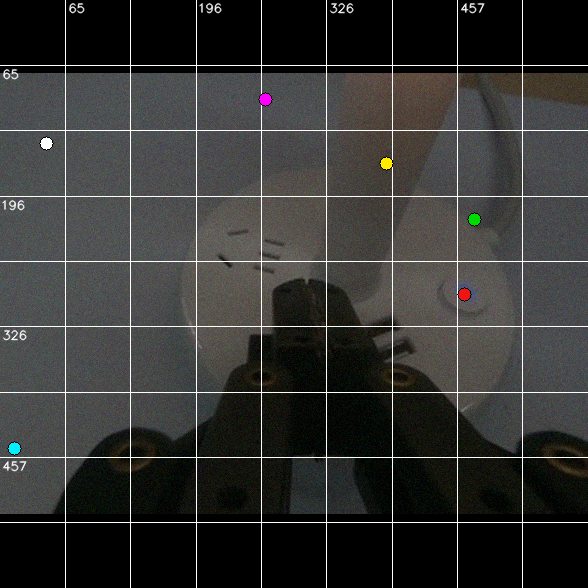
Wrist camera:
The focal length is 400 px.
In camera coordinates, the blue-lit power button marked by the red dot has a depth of 140 millimetres.
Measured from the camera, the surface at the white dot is 211 millimetres away.
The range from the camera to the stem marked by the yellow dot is 81 millimetres.
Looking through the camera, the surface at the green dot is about 205 millimetres away.
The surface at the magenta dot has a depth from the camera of 245 millimetres.
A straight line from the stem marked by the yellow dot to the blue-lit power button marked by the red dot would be 76 millimetres long.
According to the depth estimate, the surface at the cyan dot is 130 millimetres from the camera.
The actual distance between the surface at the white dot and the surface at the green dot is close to 232 millimetres.
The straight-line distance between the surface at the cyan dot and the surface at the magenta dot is 222 millimetres.
